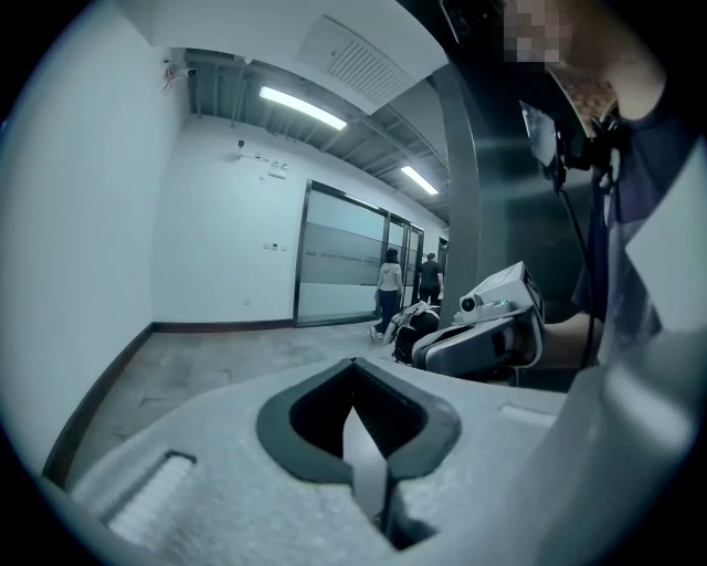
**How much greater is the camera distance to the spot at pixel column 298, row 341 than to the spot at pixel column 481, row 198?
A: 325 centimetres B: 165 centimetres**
B

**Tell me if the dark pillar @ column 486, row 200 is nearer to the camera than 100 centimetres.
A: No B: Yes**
B

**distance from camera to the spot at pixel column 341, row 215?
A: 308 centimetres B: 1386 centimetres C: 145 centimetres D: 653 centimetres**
A

